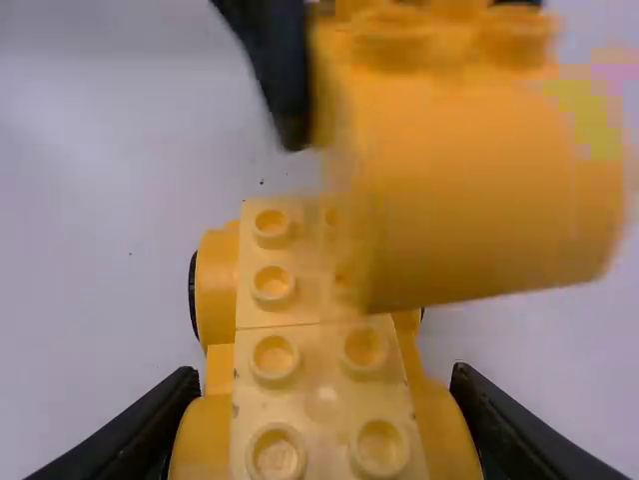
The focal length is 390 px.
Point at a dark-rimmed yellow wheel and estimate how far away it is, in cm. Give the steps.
Position in the image: (215, 286)
Opposite edges: (209, 344), (214, 230)
Span in pixels = sqrt((214 - 209)^2 + (344 - 230)^2) = 114 px
True span: about 2.6 cm
Depth = focal length * true span / span in pixels = 390 * 2.6 / 114 = 8.9 cm
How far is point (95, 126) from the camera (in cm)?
18.3
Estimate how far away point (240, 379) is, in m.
0.07
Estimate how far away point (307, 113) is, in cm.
6.4
